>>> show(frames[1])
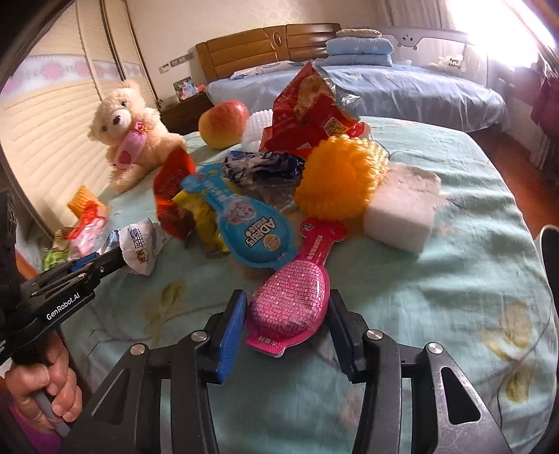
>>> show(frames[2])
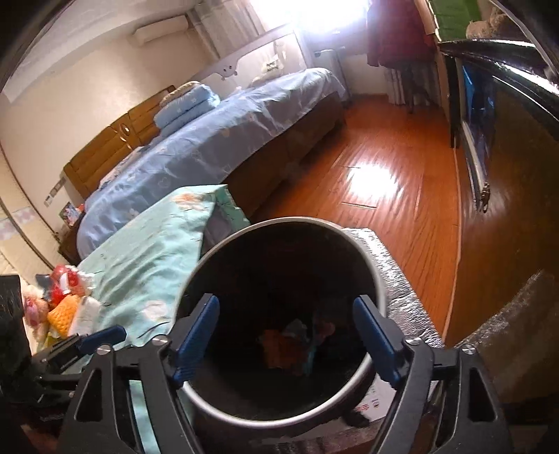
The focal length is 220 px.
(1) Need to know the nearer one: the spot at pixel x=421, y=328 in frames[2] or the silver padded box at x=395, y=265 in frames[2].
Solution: spot at pixel x=421, y=328 in frames[2]
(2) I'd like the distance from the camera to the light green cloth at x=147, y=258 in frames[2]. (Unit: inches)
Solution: 9.9
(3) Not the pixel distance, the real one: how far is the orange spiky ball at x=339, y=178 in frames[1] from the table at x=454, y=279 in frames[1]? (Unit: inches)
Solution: 4.2
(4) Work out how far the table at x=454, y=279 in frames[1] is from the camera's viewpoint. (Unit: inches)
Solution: 4.4
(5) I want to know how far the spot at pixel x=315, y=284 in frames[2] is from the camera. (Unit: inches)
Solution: 10.0
